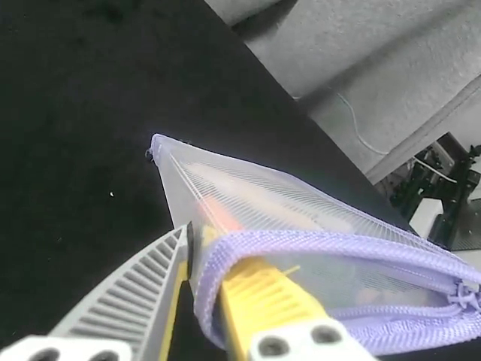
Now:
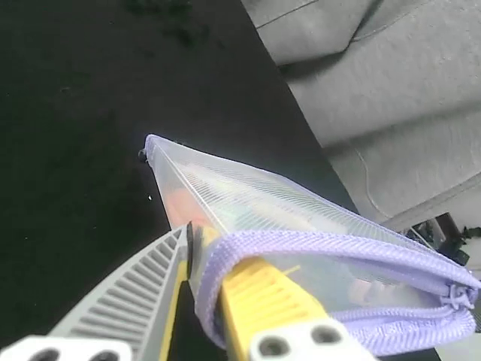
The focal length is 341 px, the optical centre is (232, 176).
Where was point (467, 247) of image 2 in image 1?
[477, 165]
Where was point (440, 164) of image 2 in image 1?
[425, 85]
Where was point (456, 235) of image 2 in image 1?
[464, 156]
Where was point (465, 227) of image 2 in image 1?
[471, 145]
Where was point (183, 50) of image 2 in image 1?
[115, 29]
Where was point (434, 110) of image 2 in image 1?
[405, 28]
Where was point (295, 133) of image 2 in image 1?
[261, 90]
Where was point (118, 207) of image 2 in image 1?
[81, 215]
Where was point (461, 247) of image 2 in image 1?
[471, 167]
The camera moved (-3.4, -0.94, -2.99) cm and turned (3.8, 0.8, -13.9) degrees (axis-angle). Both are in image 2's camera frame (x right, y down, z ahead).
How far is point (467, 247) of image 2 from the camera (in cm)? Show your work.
Same point in image 1: (477, 165)
Lens distortion: small
With the camera's turn undone = (477, 165) rotated by (-3.8, -0.8, 13.9) degrees = (464, 246)
Shift in x = 464 - 467 = -3 px, too small to triangulate
Depth by eye ≈ 146.9 cm
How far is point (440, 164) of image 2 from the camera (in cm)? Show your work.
Same point in image 1: (425, 85)
Lens distortion: small
With the camera's turn undone = (425, 85) rotated by (-3.8, -0.8, 13.9) degrees = (430, 156)
Shift in x = 430 - 440 = -10 px
Pixels from centre = 430 - 232 = 198 px
Depth = (focal length · move right - pixels from centre · move ahead) / shift = (341 · (-3.4) - 198 · (-2.99)) / (-10) = (-1159.4 - (-592.02)) / (-10) = -567.38 / (-10) = 56.7 cm
